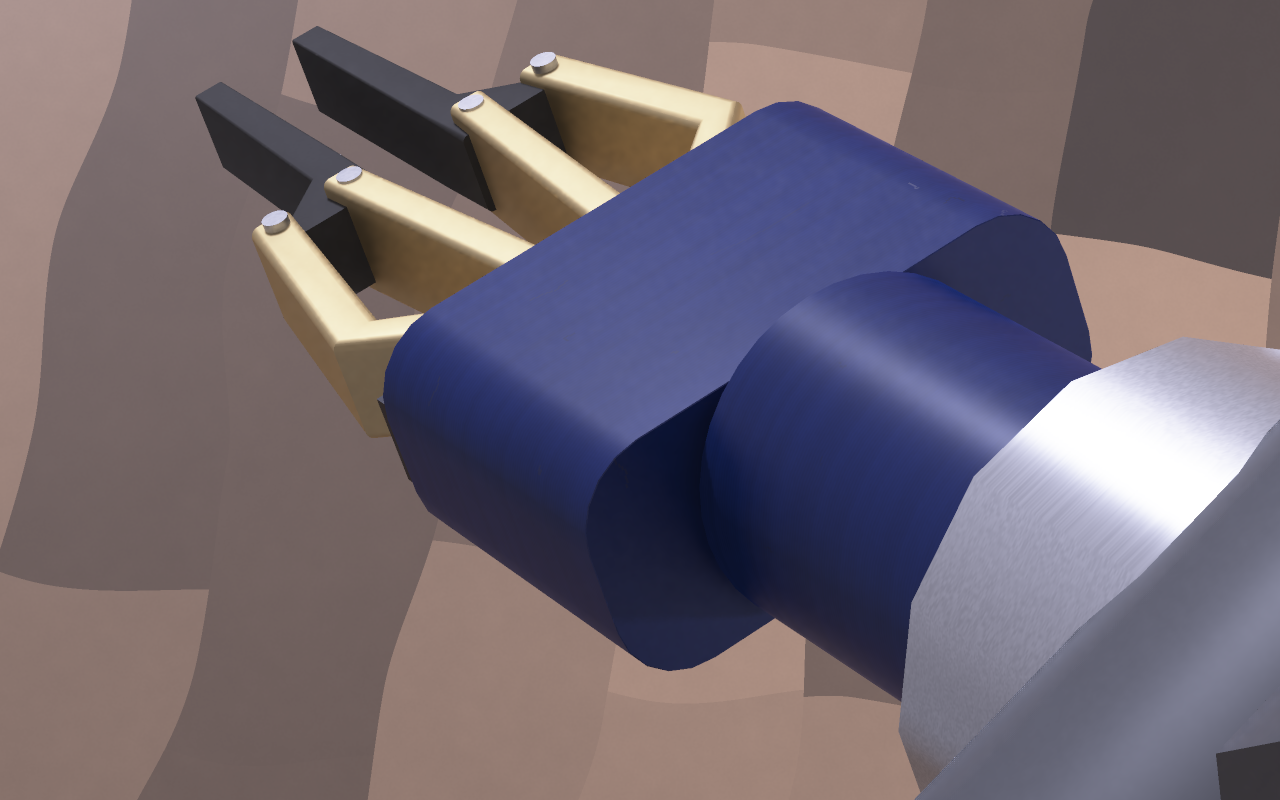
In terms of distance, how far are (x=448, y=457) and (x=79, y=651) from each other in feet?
1.634

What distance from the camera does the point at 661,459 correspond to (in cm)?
70.9

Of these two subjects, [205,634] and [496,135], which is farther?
[205,634]

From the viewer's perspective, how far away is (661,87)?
811 mm

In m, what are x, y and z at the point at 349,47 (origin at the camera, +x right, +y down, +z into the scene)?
(-0.051, -0.062, 0.860)

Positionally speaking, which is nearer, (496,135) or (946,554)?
(946,554)

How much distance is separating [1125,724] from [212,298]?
694 mm

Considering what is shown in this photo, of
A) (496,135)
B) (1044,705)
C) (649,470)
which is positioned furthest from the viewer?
(496,135)

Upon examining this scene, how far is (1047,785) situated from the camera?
57.9 cm

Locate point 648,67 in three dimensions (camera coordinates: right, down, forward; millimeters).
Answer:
(2, -86, 1269)

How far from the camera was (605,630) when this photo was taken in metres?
0.720

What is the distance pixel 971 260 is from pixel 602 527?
0.230 ft

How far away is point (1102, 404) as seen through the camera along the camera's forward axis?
0.639 metres

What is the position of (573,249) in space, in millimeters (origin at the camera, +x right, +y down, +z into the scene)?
(-10, -23, 754)

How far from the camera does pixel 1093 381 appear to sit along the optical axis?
0.645 metres

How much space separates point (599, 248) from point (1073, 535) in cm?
14.8

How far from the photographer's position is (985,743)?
1.977ft

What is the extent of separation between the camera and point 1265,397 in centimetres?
63.5

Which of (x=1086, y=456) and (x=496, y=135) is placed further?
(x=496, y=135)

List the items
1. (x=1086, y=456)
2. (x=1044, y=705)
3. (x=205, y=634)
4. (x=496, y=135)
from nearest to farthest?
(x=1044, y=705) < (x=1086, y=456) < (x=496, y=135) < (x=205, y=634)

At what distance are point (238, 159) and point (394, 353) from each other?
4.62 inches

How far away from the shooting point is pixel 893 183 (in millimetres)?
742

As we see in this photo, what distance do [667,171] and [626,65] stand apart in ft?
1.659
